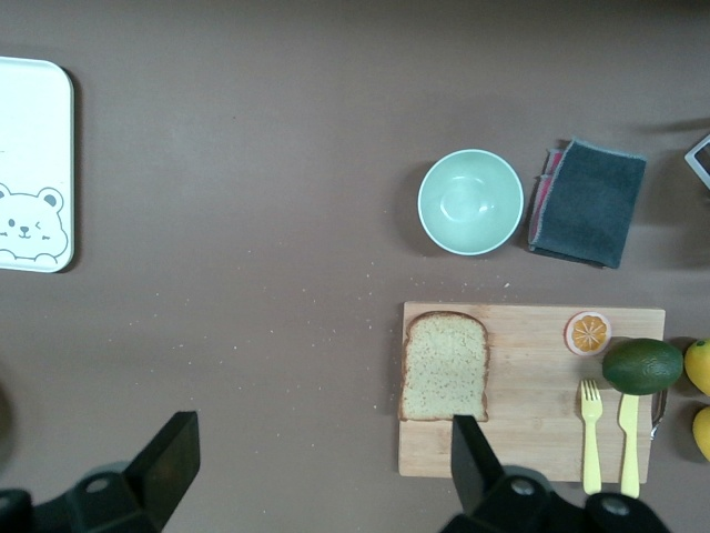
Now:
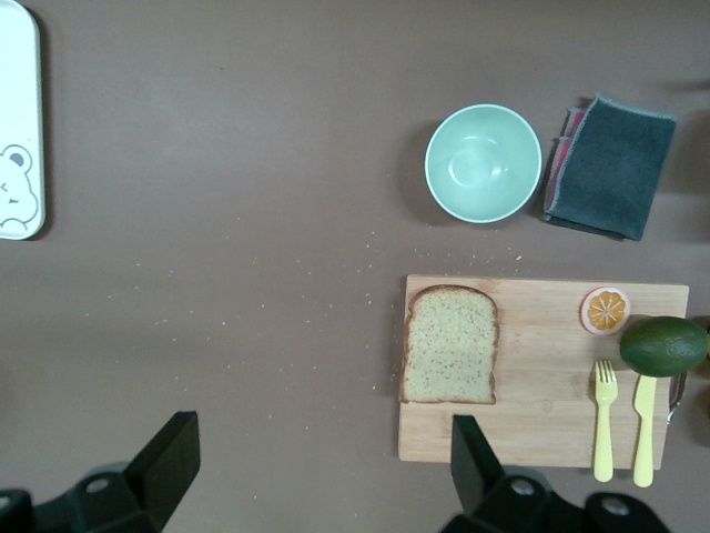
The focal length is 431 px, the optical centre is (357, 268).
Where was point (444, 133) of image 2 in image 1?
[435, 174]
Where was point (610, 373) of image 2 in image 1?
[595, 392]
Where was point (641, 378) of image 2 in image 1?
[624, 396]
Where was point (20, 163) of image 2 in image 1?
[53, 204]
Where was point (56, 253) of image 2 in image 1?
[82, 284]
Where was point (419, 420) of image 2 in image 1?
[418, 437]
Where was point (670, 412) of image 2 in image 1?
[653, 428]
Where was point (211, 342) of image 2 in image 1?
[224, 365]
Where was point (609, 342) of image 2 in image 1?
[592, 363]
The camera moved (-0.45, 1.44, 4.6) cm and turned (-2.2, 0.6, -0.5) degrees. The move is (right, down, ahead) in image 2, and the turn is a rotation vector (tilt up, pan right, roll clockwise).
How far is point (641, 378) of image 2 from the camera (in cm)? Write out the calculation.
In image 1: (624, 396)
Lens distortion: small
Without the rotation = (624, 396) rotated by (2.2, -0.6, 0.5) degrees = (614, 380)
Disparity in x = 614 − 641 = -27 px
Pixels from centre = 614 − 357 = 257 px
Depth = (focal length × move right − pixels from centre × move ahead) ÷ disparity = (431 × (-0.45) − 257 × 4.6) ÷ (-27) = (-193.95 − 1182.2) ÷ (-27) = -1376.15 ÷ (-27) = 51.0 cm
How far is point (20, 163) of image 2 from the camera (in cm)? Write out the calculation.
In image 1: (53, 204)
Lens distortion: small
Without the rotation = (53, 204) rotated by (2.2, -0.6, 0.5) degrees = (45, 184)
Disparity in x = 45 − 20 = 25 px
Pixels from centre = 45 − 357 = -312 px
Depth = (focal length × move right − pixels from centre × move ahead) ÷ disparity = (431 × (-0.45) − (-312) × 4.6) ÷ 25 = (-193.95 − (-1435.2)) ÷ 25 = 1241.25 ÷ 25 = 49.6 cm
